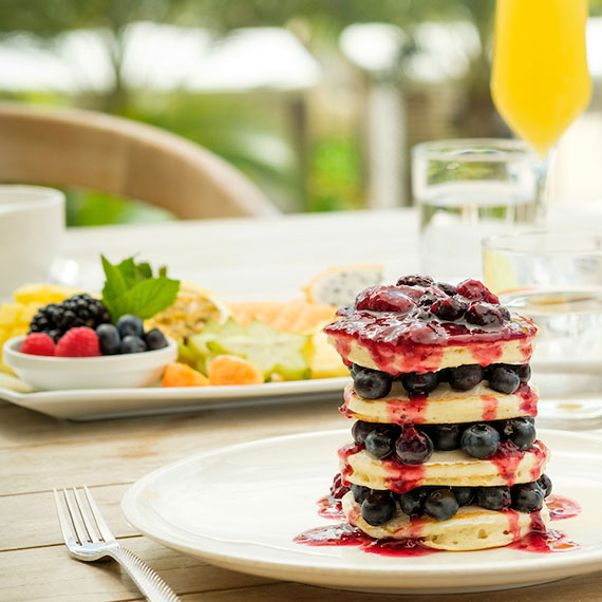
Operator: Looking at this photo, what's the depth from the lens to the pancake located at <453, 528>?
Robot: The camera is 0.791 m from the pancake located at <453, 528>.
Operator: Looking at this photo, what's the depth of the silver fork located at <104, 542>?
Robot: The camera is 0.824 m from the silver fork located at <104, 542>.
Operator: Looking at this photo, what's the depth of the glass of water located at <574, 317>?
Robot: The camera is 0.983 m from the glass of water located at <574, 317>.
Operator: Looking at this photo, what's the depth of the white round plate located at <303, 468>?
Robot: The camera is 0.892 m from the white round plate located at <303, 468>.
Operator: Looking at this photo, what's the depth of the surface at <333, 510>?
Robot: The camera is 0.837 m from the surface at <333, 510>.
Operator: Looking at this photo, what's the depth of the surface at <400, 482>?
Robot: The camera is 0.789 m from the surface at <400, 482>.
